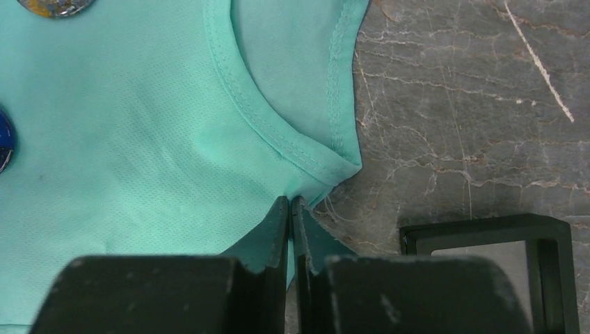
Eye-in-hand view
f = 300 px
- fingertips to the garment seen at x=161, y=153 (millimetres): 68
